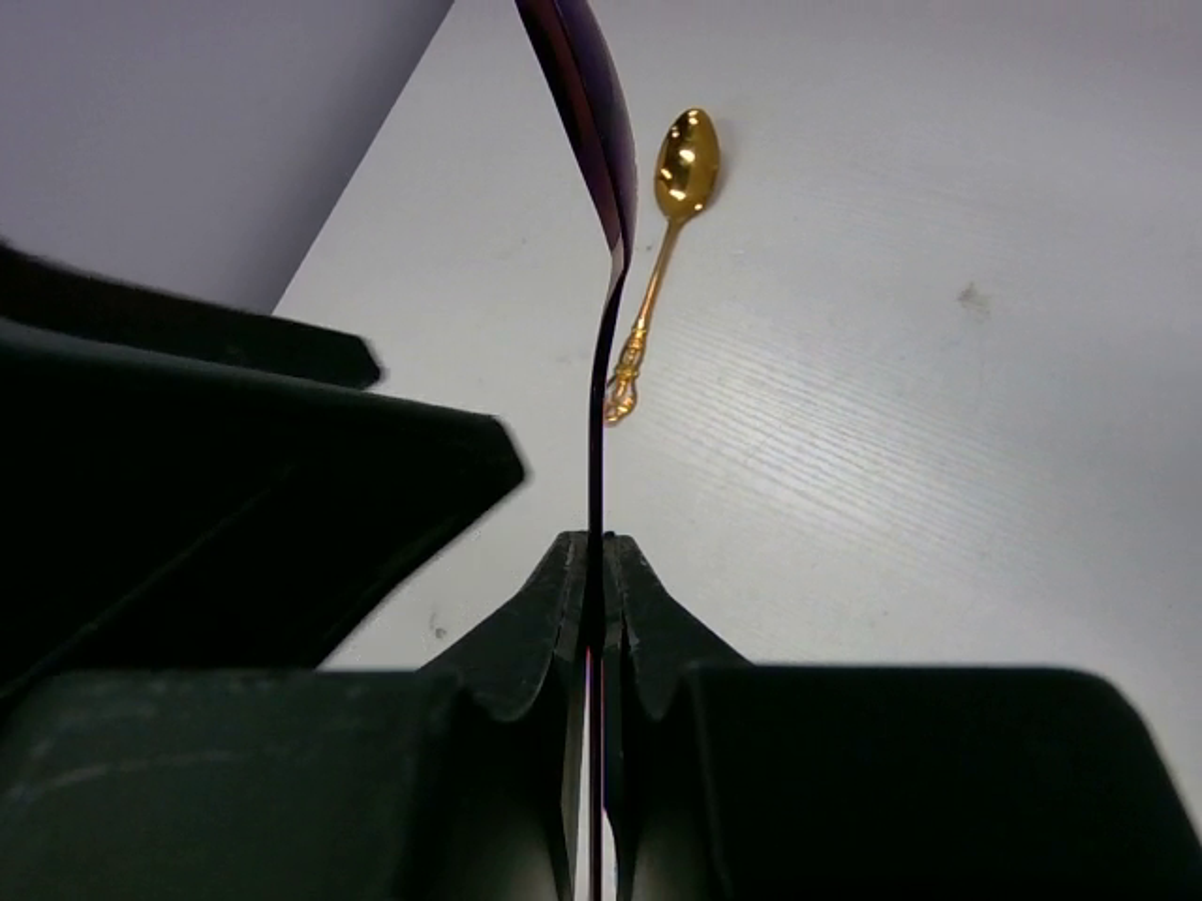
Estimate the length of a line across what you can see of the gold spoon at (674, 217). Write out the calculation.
Actual size ≈ 19.6 cm
Opposite edges: (625, 417), (702, 109)
Size in pixels = √((702 - 625)² + (417 - 109)²) = 317 px
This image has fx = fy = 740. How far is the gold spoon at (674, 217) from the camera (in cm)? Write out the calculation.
Distance from the camera = focal length · actual size / size in pixels = 740 · 19.6 / 317 = 45.8 cm
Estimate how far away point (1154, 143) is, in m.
0.374
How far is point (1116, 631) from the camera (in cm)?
32.0
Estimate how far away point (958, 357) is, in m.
0.381
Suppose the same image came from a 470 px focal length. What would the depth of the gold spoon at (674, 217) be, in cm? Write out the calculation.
Distance from the camera = focal length · actual size / size in pixels = 470 · 19.6 / 317 = 29.1 cm
